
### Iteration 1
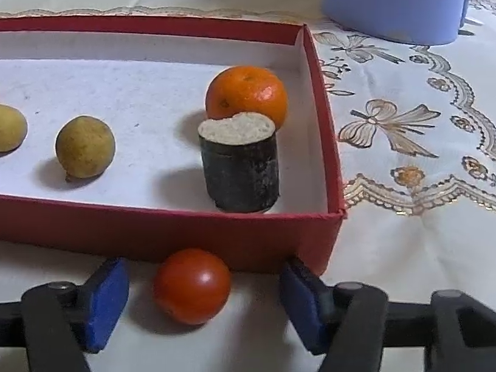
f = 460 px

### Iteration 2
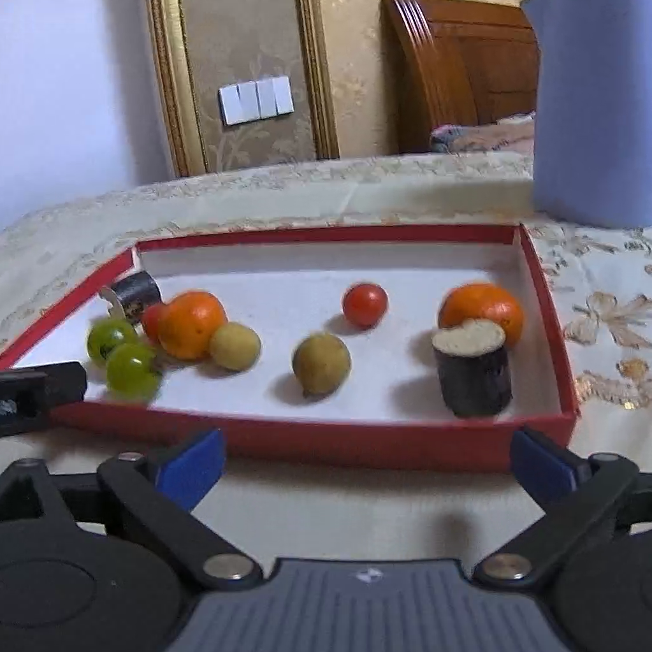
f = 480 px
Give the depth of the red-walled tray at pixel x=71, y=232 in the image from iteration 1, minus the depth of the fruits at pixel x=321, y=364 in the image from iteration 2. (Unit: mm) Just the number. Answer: -57
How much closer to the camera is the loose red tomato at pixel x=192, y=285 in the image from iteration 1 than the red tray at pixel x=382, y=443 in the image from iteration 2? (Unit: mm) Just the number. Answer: 39
